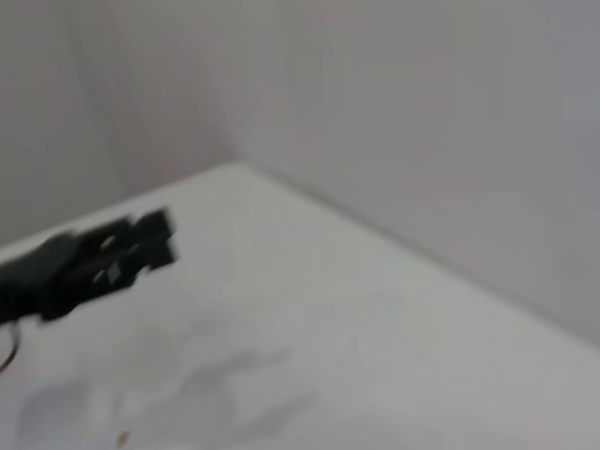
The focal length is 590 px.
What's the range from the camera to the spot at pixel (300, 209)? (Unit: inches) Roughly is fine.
27 inches
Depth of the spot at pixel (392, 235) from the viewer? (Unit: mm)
595 millimetres
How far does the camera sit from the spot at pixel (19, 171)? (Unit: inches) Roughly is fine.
46 inches
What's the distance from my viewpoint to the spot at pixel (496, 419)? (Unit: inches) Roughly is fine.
15 inches
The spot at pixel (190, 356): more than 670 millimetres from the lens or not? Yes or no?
no
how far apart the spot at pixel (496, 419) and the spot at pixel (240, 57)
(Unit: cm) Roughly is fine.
50 centimetres
